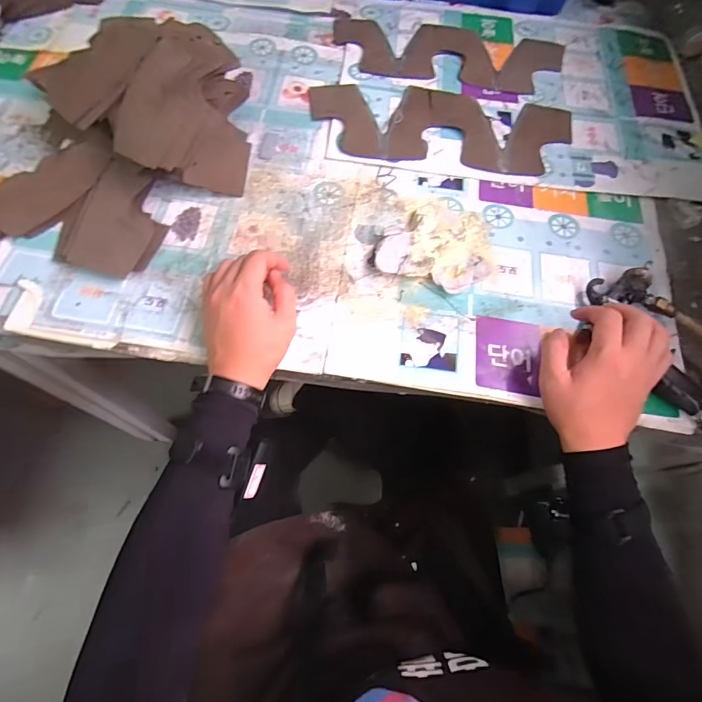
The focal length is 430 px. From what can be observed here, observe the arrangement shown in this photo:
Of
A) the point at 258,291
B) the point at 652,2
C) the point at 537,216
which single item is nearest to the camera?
the point at 258,291

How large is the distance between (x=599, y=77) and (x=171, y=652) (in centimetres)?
88.1

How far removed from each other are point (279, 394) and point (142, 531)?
2.204 ft

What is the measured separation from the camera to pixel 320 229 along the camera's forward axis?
51.1 centimetres

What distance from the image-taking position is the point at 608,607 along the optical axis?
388mm

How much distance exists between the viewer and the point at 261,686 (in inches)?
18.55

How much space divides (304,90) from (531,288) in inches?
16.99

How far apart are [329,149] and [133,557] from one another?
50.8cm

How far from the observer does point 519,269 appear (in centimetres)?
50.0

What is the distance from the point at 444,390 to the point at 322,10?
2.176 ft

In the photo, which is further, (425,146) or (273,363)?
(425,146)

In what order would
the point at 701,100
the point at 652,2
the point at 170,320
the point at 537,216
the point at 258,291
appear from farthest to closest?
the point at 652,2 → the point at 701,100 → the point at 537,216 → the point at 170,320 → the point at 258,291

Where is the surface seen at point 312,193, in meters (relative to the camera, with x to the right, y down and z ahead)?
(-0.048, -0.199, 0.536)

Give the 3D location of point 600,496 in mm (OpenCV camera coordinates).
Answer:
(238, 139, 406)

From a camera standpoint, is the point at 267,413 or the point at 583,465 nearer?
the point at 583,465

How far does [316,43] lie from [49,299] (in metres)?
0.540

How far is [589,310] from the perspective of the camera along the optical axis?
422 mm

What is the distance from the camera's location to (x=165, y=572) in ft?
1.121

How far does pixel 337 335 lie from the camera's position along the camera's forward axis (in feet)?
1.481

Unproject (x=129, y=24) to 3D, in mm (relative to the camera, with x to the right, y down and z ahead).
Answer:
(-279, -412, 537)

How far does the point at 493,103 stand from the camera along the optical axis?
0.615m

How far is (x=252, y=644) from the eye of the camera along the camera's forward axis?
49.7 cm

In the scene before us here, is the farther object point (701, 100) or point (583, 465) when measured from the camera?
point (701, 100)
